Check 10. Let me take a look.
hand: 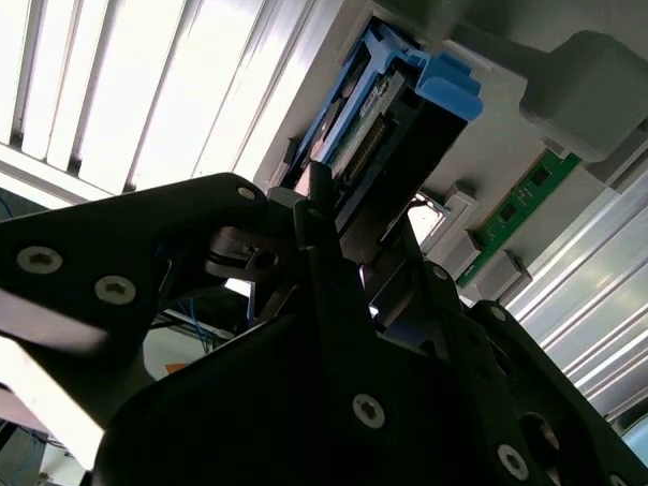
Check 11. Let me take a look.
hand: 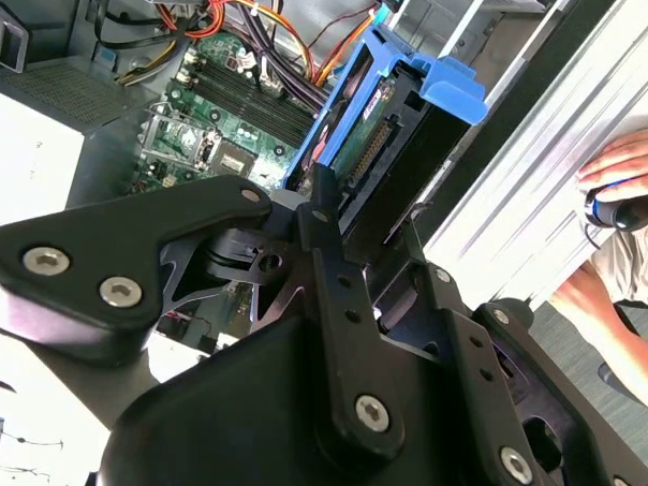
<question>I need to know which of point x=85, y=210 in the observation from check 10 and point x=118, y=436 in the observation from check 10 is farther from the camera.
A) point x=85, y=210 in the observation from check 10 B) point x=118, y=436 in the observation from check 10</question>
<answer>A</answer>
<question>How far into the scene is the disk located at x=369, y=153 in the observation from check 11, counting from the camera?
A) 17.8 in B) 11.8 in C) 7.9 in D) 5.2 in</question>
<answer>D</answer>
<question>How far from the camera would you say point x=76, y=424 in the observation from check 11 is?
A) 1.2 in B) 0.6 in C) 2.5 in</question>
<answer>C</answer>
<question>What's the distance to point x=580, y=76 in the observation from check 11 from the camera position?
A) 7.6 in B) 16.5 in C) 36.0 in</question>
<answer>B</answer>
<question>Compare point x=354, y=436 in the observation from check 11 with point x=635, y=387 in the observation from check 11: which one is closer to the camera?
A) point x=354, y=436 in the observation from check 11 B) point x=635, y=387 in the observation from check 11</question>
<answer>A</answer>
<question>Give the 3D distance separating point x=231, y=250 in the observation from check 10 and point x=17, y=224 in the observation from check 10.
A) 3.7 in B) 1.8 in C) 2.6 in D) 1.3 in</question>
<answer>B</answer>
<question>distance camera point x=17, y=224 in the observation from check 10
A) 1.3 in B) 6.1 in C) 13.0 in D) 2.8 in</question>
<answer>D</answer>
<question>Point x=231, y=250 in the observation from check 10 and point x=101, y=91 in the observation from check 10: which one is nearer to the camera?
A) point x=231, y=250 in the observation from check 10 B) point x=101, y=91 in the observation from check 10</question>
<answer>A</answer>
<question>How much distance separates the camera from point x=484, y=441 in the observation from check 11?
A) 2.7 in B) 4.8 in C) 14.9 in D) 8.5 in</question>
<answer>A</answer>
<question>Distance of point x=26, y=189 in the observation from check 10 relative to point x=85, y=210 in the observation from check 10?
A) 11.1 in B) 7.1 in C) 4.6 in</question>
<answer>A</answer>
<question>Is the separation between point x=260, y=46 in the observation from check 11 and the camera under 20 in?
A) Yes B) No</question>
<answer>A</answer>
